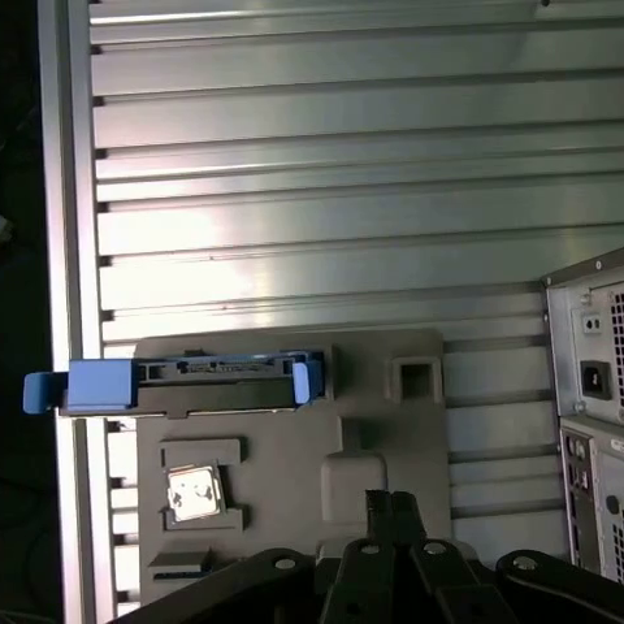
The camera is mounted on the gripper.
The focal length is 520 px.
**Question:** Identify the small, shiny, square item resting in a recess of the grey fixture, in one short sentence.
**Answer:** It looks like a computer processor chip.

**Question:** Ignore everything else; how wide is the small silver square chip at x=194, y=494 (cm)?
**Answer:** Approximately 3.5 cm

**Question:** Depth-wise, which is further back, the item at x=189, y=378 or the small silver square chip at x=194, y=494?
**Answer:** The small silver square chip

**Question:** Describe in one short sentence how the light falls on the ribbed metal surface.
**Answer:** Bright glare reflects off the left side of the metal, while the right side looks duller.

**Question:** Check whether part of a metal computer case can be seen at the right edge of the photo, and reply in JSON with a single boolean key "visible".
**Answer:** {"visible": true}

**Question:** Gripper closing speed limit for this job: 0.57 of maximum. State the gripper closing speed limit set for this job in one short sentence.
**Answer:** The gripper closing speed limit is 0.57 of maximum.

